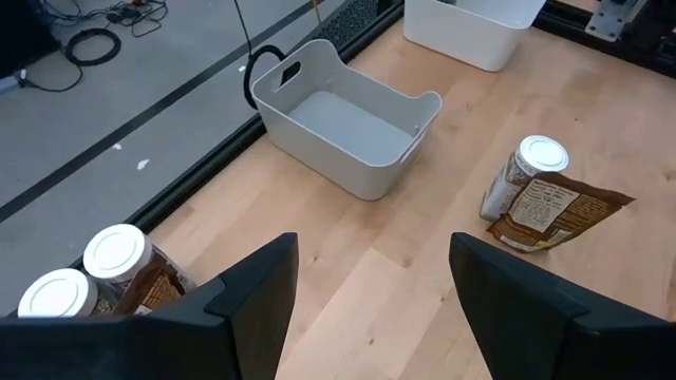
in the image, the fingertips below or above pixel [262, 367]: above
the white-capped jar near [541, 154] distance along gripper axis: 21 cm
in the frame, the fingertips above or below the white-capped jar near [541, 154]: below
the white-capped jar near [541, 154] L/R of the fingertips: right
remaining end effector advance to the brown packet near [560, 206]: 19 cm
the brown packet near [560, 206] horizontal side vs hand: right
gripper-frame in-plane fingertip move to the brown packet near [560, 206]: 19 cm to the right; 6 cm down
